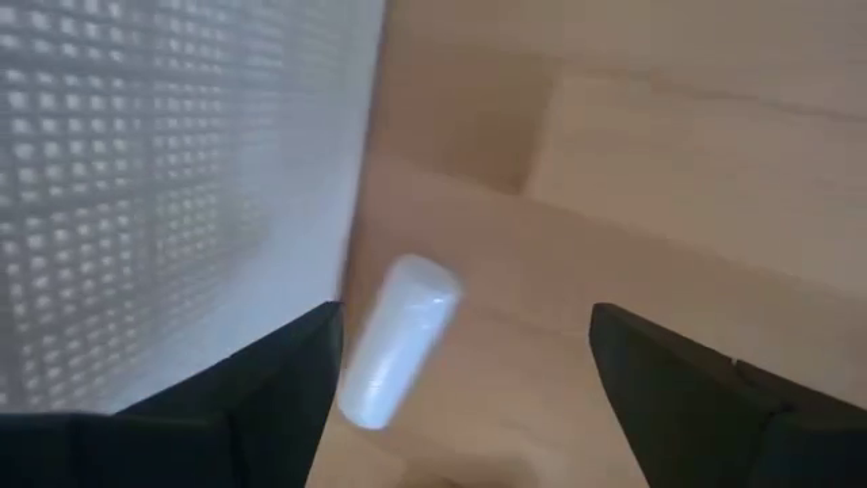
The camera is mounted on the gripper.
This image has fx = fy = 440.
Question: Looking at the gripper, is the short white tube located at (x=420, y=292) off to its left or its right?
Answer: Left.

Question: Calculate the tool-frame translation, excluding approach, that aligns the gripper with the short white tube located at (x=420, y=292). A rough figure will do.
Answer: Left: 15 mm, then down: 25 mm.

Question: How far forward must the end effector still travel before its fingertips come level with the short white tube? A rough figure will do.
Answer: 61 mm.

